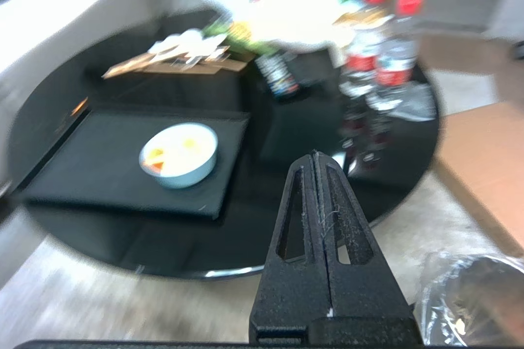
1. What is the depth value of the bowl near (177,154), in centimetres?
~56.4 cm
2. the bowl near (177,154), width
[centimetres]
~13.2 cm
